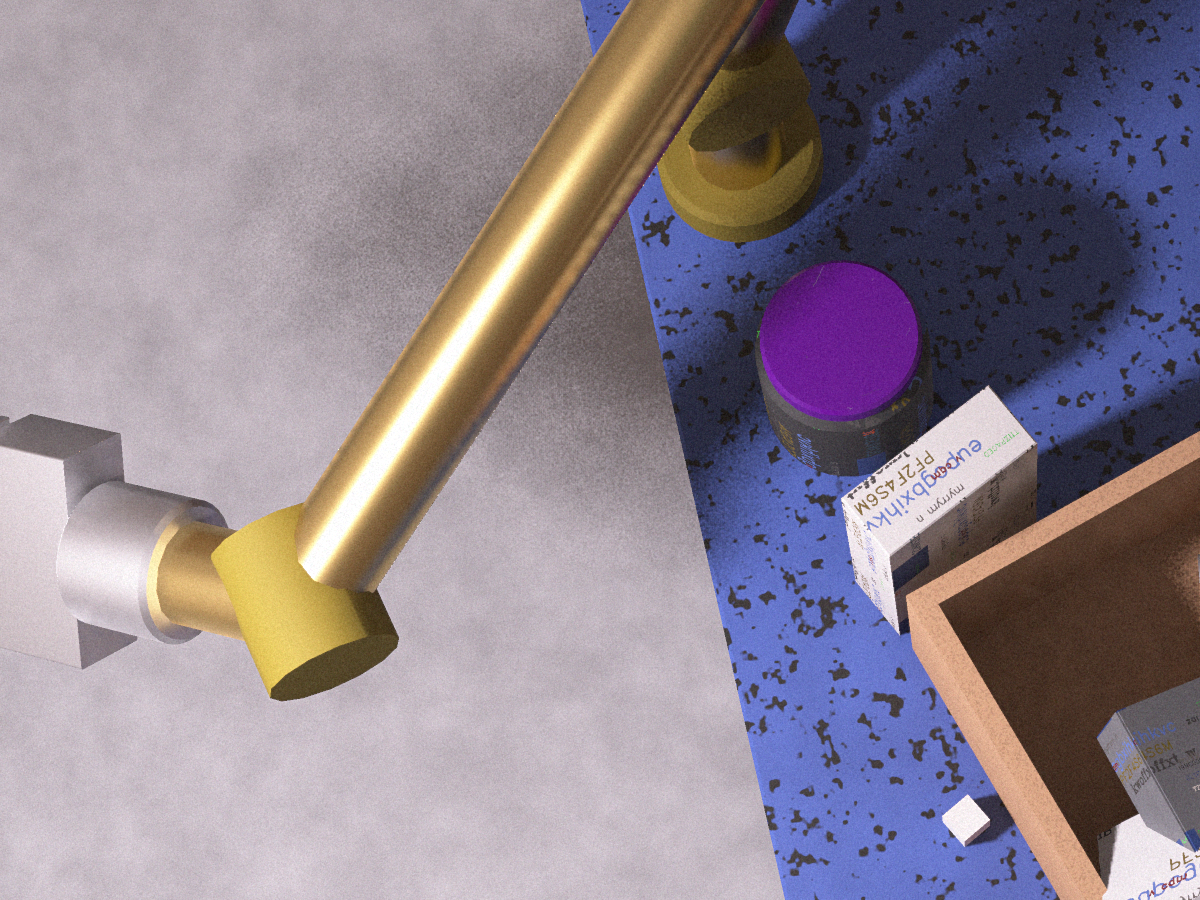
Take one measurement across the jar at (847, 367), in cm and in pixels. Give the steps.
Real size ≈ 8.6 cm
Opposite edges: (761, 385), (930, 351)
Apparent size = √((930 - 761)² + (385 - 351)²) = 172 px
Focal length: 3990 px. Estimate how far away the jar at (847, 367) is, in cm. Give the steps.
Depth = focal length × real size / apparent size = 3990 × 8.6 / 172 = 199.5 cm
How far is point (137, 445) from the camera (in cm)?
292.0
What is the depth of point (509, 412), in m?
2.898
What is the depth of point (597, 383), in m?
2.897
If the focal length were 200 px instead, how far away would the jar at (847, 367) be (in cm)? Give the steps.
Depth = focal length × real size / apparent size = 200 × 8.6 / 172 = 10.0 cm
